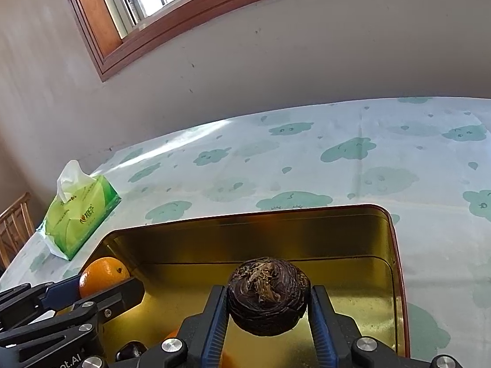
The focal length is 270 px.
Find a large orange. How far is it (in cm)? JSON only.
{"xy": [107, 271], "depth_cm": 15.6}
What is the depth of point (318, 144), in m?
0.321
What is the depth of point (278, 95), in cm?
54.9
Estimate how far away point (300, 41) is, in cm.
44.5
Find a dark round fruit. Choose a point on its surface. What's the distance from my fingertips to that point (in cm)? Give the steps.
Where the fingertips would meet: pixel (269, 299), depth: about 12.9 cm
Dark round fruit: pixel (267, 293), depth: about 10.6 cm
Forward = object depth - fingertip depth = 10.6 - 12.9 = -2.3 cm
Right of the fingertips: about -0.1 cm
Down from the fingertips: about -0.9 cm
Straight-line distance = sqrt(forward^2 + right^2 + down^2) = sqrt((-2.3)^2 + (-0.1)^2 + (-0.9)^2) = 2.5 cm
